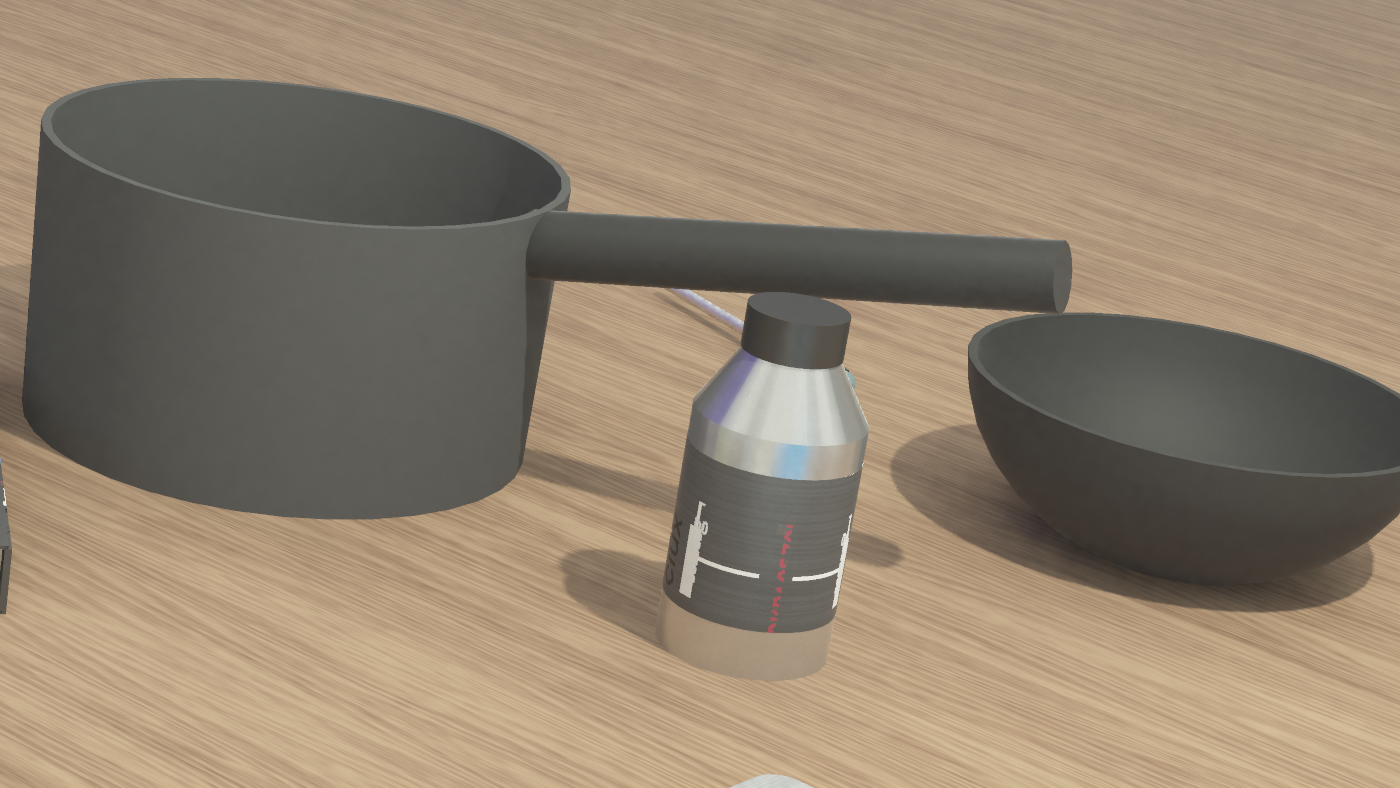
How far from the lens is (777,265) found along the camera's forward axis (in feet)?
3.256

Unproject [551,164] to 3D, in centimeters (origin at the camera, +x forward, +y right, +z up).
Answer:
(108.3, -4.9, 7.6)

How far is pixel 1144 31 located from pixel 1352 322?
594 mm

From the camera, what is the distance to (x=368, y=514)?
39.95 inches

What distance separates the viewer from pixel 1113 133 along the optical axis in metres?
1.702

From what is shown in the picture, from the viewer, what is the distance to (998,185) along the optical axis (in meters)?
1.555

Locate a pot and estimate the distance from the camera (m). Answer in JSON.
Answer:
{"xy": [367, 317], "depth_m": 0.989}

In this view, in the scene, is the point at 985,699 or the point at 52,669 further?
the point at 985,699

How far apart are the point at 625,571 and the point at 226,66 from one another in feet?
1.981

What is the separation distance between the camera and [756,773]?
0.883 meters

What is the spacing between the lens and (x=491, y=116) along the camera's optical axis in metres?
1.527

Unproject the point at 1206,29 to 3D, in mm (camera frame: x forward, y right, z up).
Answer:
(2022, 313, 225)

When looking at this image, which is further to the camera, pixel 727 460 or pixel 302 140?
pixel 302 140

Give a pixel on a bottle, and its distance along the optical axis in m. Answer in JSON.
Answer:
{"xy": [766, 498], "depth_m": 0.925}

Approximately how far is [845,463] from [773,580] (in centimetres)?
3.9

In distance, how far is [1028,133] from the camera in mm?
1671

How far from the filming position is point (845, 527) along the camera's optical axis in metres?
0.943

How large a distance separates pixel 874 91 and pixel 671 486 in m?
0.656

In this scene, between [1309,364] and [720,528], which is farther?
[1309,364]
